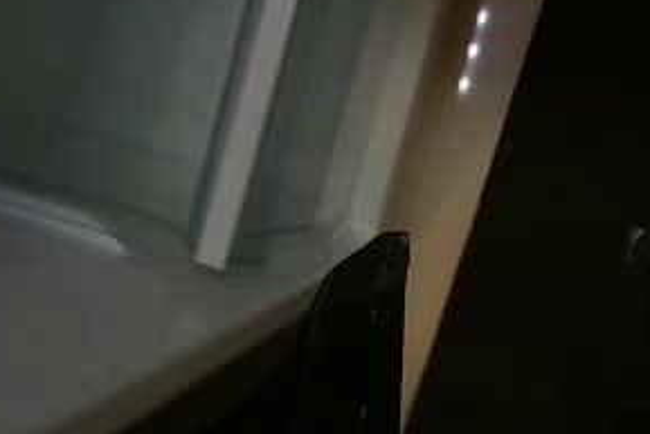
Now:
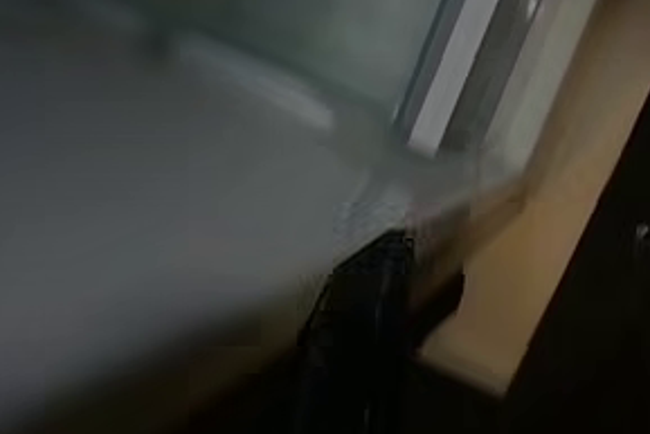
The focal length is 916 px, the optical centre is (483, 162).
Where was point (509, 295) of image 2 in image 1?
hidden
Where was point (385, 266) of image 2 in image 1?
on the gripper
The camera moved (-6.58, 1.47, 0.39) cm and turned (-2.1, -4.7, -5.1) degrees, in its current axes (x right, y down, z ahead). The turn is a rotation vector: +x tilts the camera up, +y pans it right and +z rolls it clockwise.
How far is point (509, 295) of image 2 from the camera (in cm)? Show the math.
Same point in image 1: hidden, so can't triangulate
Depth by eye ≈ 67.7 cm
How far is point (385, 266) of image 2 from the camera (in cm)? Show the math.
Same point in image 1: it moves with the camera, so can't triangulate
Depth by eye ≈ 9.6 cm
